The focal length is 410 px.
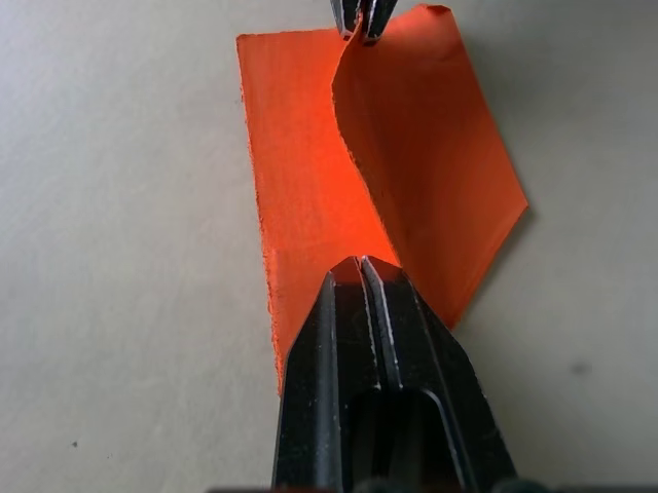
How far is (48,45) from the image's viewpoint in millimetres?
142

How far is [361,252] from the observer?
10.8cm

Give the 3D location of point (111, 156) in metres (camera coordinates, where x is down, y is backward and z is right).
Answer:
(-0.027, -0.123, -0.066)

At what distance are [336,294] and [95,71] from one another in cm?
12.2

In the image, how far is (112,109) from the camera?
13.0cm

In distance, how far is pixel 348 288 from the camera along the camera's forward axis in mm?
81

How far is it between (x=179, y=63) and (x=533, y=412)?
0.478 feet

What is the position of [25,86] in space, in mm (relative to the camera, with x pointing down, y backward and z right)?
(-54, -135, -103)

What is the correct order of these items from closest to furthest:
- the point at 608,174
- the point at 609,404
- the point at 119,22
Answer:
1. the point at 609,404
2. the point at 608,174
3. the point at 119,22

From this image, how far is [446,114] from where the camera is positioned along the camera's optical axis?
12.5cm

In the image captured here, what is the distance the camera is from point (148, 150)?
0.403 ft

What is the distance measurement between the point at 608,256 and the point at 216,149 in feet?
0.366

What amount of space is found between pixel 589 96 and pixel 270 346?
0.119 m

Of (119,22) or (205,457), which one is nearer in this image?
(205,457)

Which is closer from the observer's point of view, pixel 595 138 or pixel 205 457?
pixel 205 457

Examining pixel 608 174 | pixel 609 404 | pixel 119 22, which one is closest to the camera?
pixel 609 404

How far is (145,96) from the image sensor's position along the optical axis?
131 millimetres

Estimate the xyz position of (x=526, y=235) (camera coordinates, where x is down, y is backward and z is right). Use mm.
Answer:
(-3, -106, 52)

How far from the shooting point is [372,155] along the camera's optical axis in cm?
12.0

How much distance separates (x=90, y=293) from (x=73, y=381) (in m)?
0.022

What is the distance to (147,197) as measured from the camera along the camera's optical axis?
0.116 metres

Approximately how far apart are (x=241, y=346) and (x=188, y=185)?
0.164ft

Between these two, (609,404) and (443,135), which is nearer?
(609,404)
